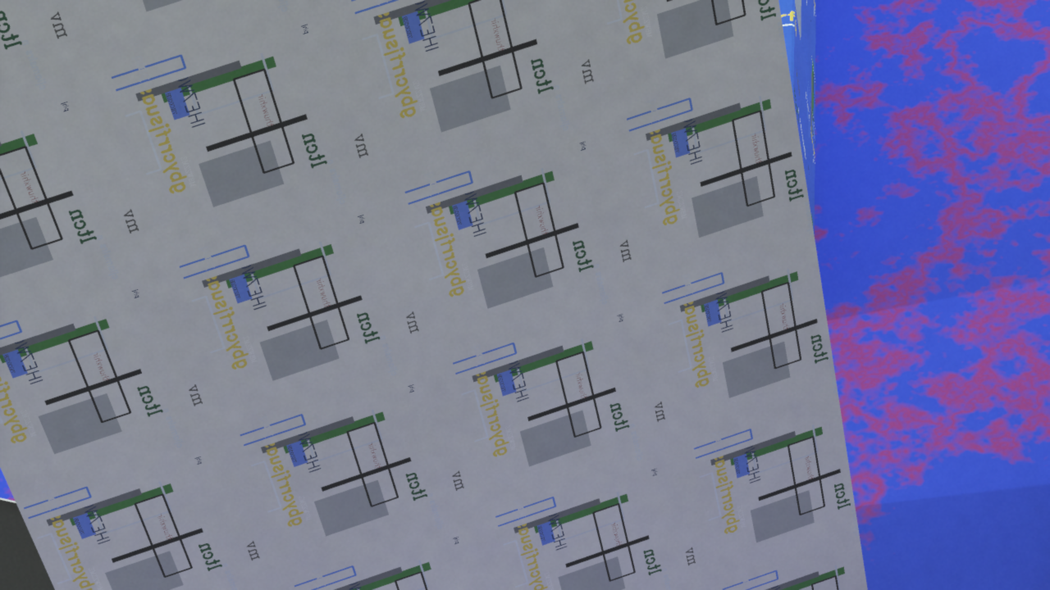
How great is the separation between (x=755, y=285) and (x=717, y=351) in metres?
0.021

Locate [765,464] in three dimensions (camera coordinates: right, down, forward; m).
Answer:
(0.062, 0.044, 0.678)

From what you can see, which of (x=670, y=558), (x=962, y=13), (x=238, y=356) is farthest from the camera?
(x=962, y=13)

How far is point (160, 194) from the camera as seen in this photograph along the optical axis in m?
0.576

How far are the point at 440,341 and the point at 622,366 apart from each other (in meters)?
0.049

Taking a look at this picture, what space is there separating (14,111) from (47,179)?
19 millimetres

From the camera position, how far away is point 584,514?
670 mm

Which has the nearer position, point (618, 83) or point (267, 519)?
point (618, 83)

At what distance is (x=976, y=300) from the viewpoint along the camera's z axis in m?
0.825

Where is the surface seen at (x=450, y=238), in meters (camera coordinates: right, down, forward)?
(-0.017, -0.013, 0.605)

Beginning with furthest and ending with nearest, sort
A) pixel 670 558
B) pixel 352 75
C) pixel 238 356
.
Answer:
pixel 670 558 > pixel 238 356 > pixel 352 75

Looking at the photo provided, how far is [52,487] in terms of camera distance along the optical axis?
0.616 metres

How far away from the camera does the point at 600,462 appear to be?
66.1 centimetres

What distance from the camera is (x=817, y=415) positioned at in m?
0.672

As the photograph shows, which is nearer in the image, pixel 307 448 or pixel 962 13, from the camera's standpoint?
pixel 307 448

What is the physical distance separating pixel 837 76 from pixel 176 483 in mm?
376

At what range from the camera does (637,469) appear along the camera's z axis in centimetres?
66.6

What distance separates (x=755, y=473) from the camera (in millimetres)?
679

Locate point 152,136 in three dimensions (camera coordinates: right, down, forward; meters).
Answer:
(-0.080, -0.034, 0.566)

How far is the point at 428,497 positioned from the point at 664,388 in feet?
0.211

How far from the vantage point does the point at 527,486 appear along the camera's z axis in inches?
25.94

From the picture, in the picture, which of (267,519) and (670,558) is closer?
(267,519)

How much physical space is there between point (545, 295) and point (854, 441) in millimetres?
195
